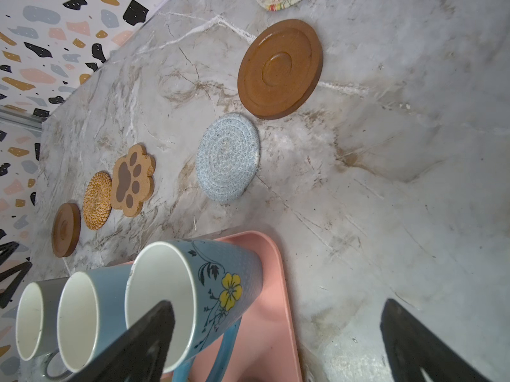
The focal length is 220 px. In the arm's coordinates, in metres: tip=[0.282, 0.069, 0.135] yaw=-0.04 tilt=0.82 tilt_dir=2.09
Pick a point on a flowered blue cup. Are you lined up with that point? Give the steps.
Flowered blue cup: pixel (194, 297)
Where the gripper would land if lowered vertically: (340, 271)
Offset right in the picture ≈ -0.066 m
Offset up in the picture ≈ -0.005 m
Picture right, in the arm's axes = (cos(yaw), sin(yaw)) = (cos(-0.04), sin(-0.04)) = (0.999, -0.040)
Picture up, in the arm's axes = (-sin(yaw), cos(yaw)) = (0.040, 0.999)
Move = offset right × picture right + offset up × picture up = -0.066 × (0.999, -0.040) + (-0.005) × (0.040, 0.999) = (-0.066, -0.002) m
Goal = tip + move = (0.282, 0.069) + (-0.066, -0.002) = (0.216, 0.067) m
Length of the move = √((-0.066)² + (-0.002)²) = 0.066 m
Lined up (within 0.02 m)? 0.066 ≥ 0.02, so no
